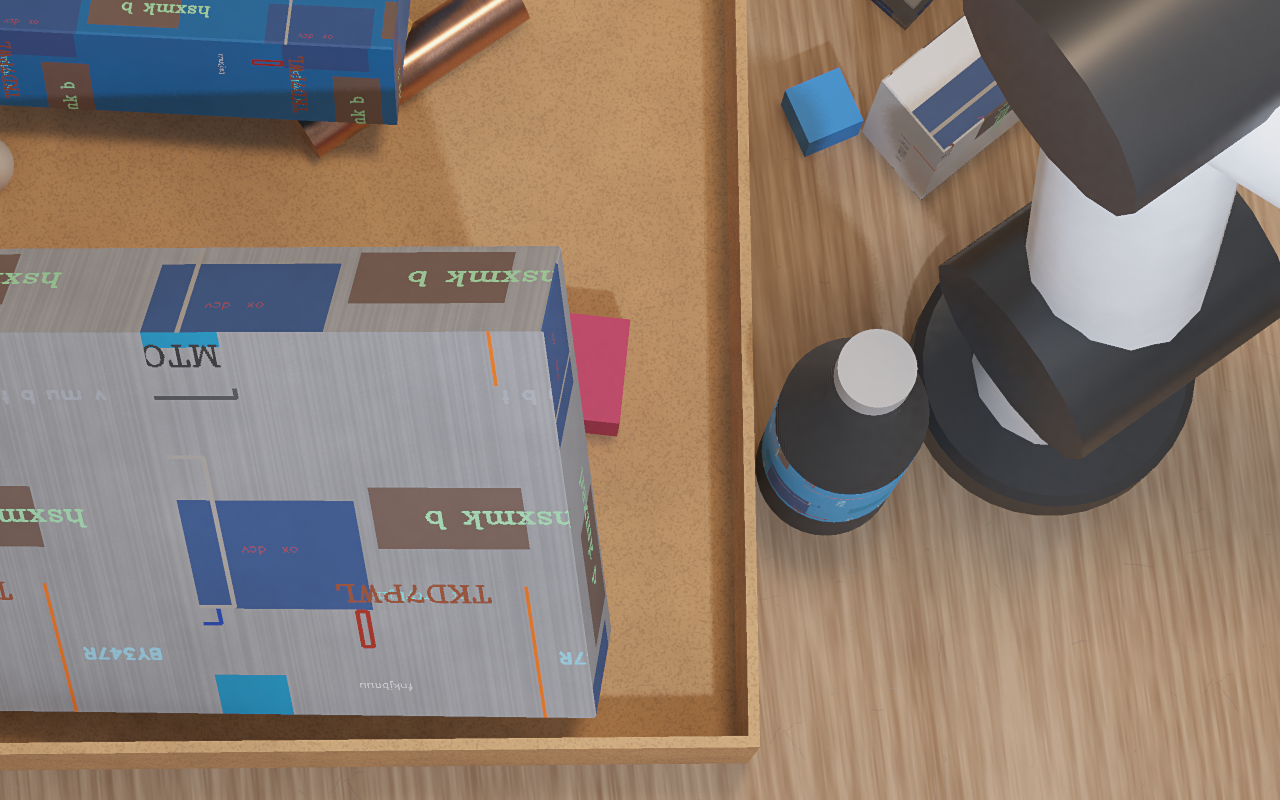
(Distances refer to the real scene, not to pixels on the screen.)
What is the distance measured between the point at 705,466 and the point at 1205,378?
22.2cm

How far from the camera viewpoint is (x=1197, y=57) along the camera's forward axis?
49.12 inches

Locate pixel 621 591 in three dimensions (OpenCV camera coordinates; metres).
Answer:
(-0.008, 0.082, 1.722)

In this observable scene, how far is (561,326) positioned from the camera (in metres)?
1.54

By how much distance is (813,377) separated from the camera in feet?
5.17

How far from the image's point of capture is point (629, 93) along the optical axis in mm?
1761

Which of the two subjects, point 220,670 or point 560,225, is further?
point 560,225

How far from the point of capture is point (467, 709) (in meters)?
1.63

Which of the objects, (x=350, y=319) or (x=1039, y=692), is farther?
(x=1039, y=692)

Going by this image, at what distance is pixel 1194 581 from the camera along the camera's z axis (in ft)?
5.69

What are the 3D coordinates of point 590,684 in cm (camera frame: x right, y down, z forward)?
(-2.0, 11.4, 161.3)

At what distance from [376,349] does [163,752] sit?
0.22 metres

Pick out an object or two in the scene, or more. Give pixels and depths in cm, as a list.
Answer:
- block (821, 112): 173.9 cm

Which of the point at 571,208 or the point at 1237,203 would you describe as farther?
the point at 571,208

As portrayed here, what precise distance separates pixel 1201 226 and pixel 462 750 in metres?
0.41

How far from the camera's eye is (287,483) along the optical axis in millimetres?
1562

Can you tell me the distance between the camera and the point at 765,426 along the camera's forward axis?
1.74 meters

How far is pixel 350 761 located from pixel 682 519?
178 millimetres
